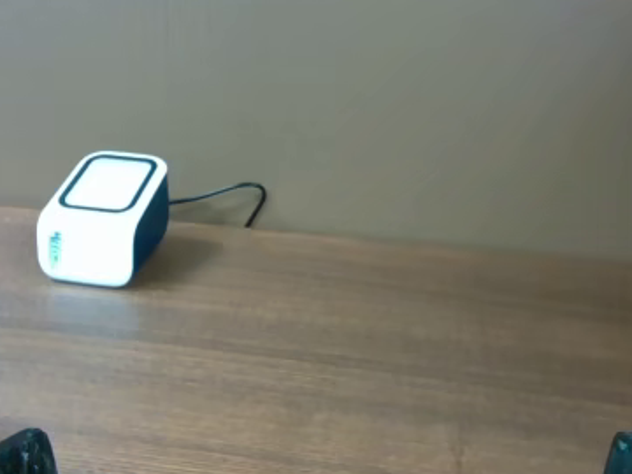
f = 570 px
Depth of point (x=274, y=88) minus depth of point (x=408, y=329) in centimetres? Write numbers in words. Twelve centimetres.
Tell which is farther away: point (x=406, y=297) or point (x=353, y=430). Point (x=406, y=297).
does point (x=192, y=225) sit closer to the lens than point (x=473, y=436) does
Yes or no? No.
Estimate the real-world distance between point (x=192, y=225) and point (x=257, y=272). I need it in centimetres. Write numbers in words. Thirteen centimetres.
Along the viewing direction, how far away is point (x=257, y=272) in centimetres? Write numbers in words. Fifty-six centimetres.
